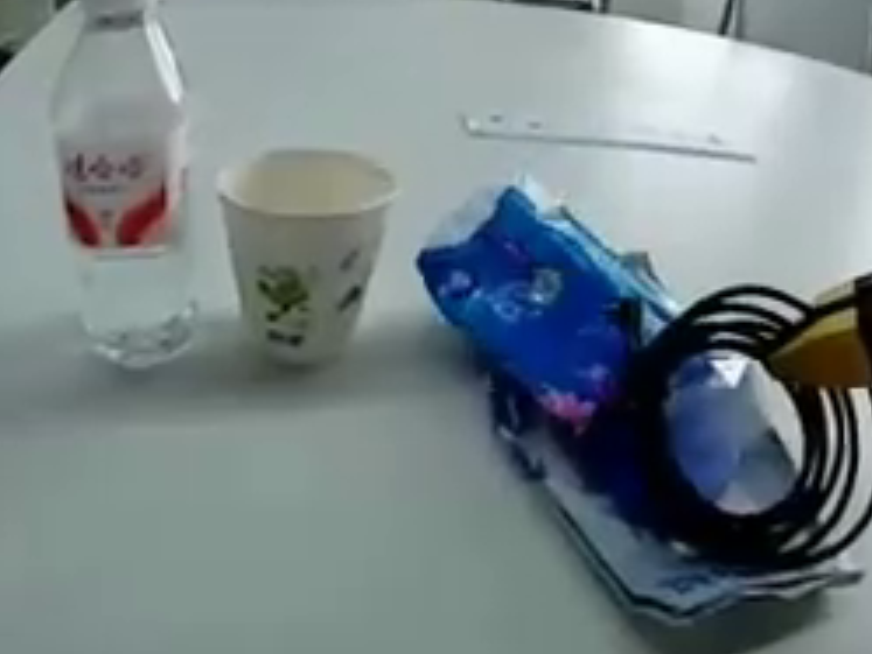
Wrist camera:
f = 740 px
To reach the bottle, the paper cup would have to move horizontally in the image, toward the left.
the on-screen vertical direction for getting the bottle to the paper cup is down
